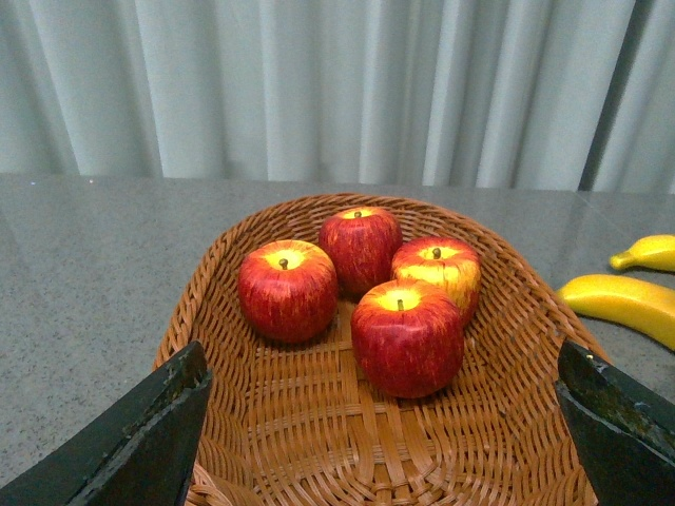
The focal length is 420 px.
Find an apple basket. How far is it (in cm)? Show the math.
Position in the image: (301, 431)
Edges: (158, 349), (601, 349)
Apparent span = 601 − 158 = 443 px
Actual span ≈ 23.9 cm
Depth = focal length × actual span / apparent span = 420 × 23.9 / 443 = 22.7 cm
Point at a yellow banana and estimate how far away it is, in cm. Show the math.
Position in the image: (652, 252)
Edges: (642, 238), (642, 266)
Apparent span = 266 − 238 = 28 px
Actual span ≈ 2.9 cm
Depth = focal length × actual span / apparent span = 420 × 2.9 / 28 = 43.5 cm
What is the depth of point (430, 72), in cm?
58.9
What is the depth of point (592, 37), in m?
0.537
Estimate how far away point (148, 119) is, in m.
0.640
